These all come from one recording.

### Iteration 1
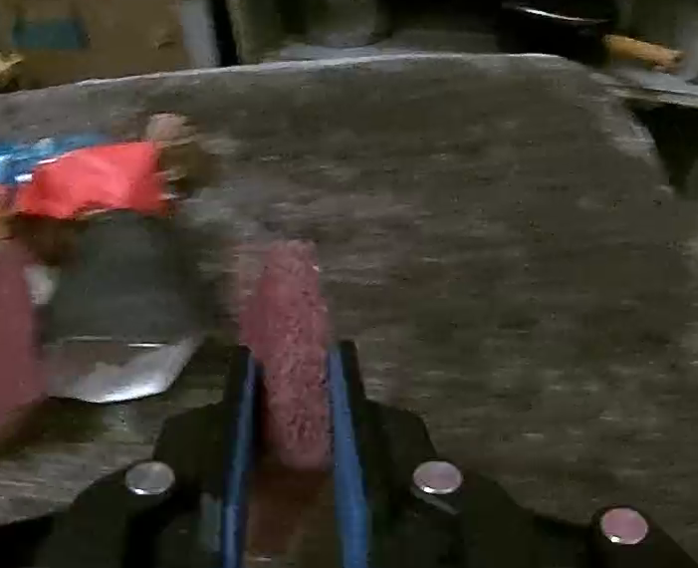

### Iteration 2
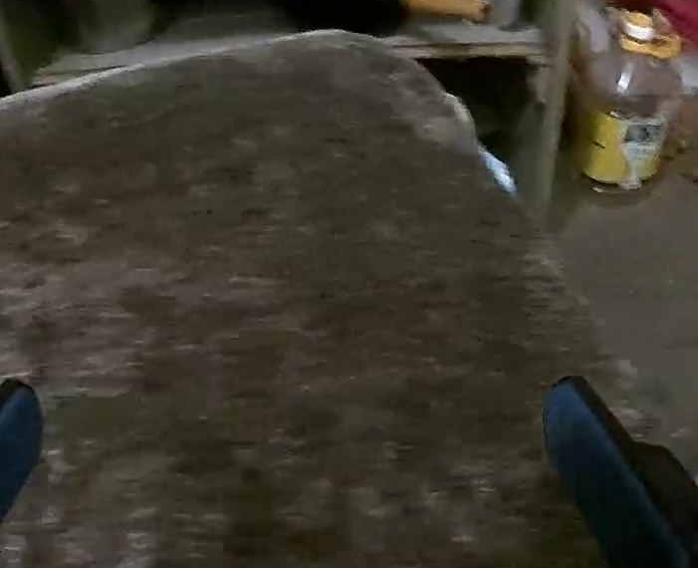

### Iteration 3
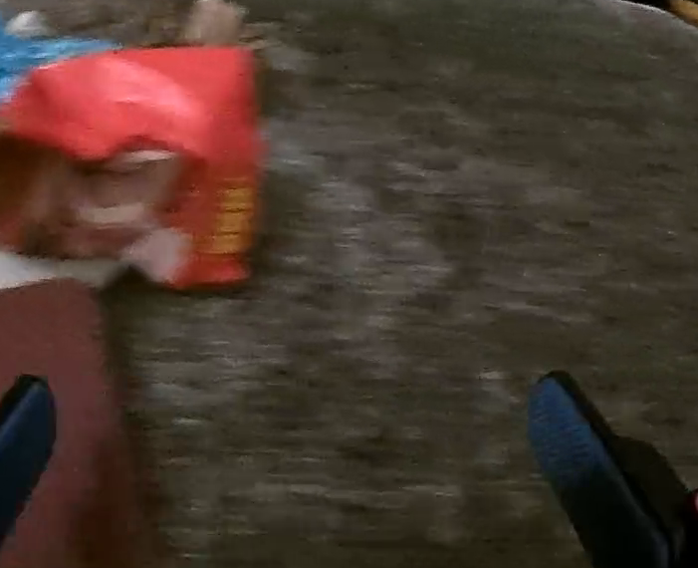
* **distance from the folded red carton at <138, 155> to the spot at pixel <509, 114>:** 17 cm
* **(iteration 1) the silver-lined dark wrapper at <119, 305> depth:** 23 cm
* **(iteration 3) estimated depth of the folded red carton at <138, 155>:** 14 cm
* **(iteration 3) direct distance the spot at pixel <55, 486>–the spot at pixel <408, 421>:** 9 cm
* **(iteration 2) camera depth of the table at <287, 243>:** 26 cm
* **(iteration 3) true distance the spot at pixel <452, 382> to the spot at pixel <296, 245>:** 7 cm
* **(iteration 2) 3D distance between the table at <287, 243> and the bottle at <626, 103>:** 87 cm
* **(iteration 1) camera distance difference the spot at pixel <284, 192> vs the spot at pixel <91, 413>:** 11 cm
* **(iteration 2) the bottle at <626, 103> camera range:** 92 cm
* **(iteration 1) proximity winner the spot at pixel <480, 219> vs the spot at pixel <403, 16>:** the spot at pixel <480, 219>
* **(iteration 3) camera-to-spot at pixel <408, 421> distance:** 16 cm
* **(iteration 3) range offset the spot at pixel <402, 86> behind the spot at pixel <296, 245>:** 6 cm
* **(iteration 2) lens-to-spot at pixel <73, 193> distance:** 30 cm
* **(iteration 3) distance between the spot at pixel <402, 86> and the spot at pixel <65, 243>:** 17 cm
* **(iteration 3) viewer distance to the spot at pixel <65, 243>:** 16 cm
